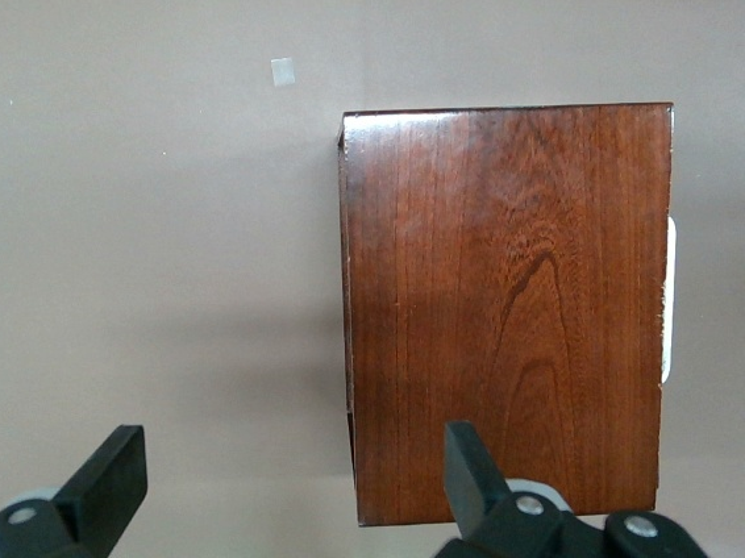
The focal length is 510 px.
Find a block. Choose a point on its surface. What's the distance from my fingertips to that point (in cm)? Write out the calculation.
Where the fingertips would meet: pixel (295, 440), depth ≈ 16.4 cm
Block: pixel (503, 229), depth ≈ 39.9 cm
Forward = object depth - fingertip depth = 39.9 - 16.4 = 23.5 cm
Right of the fingertips ≈ 14.8 cm
Down from the fingertips ≈ -7.7 cm
Total distance = √(forward² + right² + down²) = √(23.5² + 14.8² + (-7.7)²) = 28.8 cm
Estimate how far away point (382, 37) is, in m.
0.580
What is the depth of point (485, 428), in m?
0.419
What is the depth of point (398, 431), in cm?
41.7
